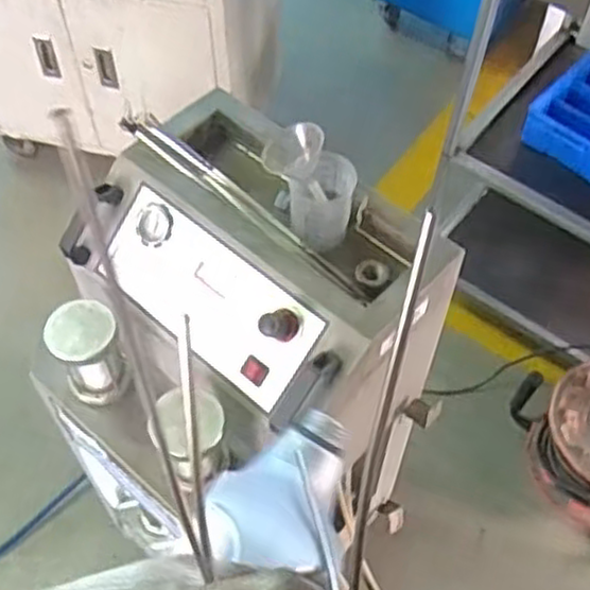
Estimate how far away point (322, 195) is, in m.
0.87
